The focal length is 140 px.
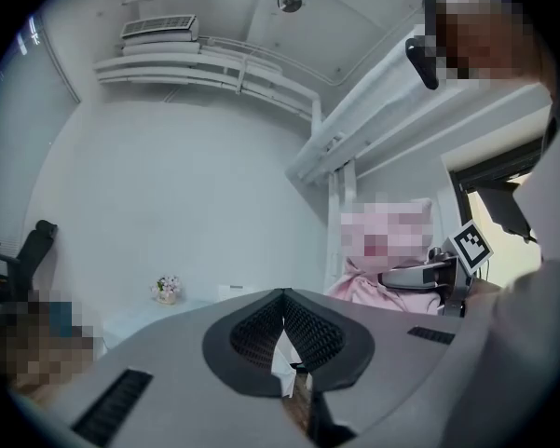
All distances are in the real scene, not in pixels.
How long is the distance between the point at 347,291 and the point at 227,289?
0.773 meters

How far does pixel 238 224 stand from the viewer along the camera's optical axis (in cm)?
118.2

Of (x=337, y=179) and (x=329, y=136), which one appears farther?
(x=337, y=179)

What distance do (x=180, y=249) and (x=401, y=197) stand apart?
1.672m

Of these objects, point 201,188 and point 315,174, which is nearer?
point 201,188

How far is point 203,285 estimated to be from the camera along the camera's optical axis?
1.010 meters

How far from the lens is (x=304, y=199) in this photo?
1.455 meters

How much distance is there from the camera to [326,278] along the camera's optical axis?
1030mm

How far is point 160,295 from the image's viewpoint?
28.41 inches

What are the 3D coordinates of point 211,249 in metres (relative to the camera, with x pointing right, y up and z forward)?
(-0.561, -0.207, 1.075)

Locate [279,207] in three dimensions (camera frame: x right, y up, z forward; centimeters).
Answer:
(-0.9, 16.1, 133.9)

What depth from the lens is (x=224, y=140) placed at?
1238 millimetres

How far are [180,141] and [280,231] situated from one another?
52.46 inches

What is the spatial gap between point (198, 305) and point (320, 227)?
133.0 cm

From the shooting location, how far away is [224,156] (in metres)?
1.218

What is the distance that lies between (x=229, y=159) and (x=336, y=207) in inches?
42.23

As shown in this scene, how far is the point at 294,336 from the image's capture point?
0.085 metres

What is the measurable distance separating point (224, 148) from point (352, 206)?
126.9 centimetres

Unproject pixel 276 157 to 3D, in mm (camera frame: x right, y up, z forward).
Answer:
(-41, 708, 1414)

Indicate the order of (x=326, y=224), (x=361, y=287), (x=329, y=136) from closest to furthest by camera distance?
(x=361, y=287) → (x=329, y=136) → (x=326, y=224)

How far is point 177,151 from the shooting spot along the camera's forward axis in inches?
41.92

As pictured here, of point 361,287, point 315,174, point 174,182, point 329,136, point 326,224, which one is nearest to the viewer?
point 361,287

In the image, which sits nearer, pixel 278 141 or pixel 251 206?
pixel 251 206
